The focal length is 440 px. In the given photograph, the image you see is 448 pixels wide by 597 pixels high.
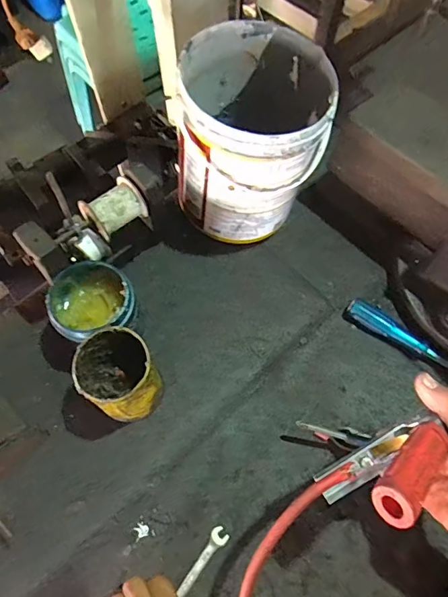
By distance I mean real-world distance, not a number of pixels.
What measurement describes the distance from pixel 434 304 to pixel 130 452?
0.403 meters

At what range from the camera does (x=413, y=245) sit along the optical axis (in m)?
0.570

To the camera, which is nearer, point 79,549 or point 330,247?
point 79,549

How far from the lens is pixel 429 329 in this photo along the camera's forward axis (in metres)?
0.541

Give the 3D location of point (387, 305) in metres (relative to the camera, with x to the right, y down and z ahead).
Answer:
(0.217, 0.009, 0.583)

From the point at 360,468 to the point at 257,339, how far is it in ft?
0.710

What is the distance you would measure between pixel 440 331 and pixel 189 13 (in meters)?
0.535

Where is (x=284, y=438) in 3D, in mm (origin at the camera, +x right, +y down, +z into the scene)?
(70, 163, 514)

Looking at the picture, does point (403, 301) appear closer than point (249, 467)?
No

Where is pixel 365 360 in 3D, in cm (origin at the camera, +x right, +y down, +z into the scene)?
(17.8, 7.7, 55.2)

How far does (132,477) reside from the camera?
48.7 cm

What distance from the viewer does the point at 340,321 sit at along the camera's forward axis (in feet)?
1.887

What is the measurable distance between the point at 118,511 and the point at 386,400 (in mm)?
333

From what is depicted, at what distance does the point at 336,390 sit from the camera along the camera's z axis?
537 millimetres

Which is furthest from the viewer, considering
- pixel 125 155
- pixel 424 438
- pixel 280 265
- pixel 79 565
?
pixel 125 155

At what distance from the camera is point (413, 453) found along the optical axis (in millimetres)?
323

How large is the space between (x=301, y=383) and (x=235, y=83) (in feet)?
1.294

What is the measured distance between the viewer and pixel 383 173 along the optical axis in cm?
53.6

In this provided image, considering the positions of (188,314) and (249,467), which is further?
(188,314)

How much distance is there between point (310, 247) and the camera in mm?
621

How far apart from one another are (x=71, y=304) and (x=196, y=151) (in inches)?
8.85

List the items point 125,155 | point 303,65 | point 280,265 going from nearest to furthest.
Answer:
point 303,65
point 280,265
point 125,155

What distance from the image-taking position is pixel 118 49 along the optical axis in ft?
3.012
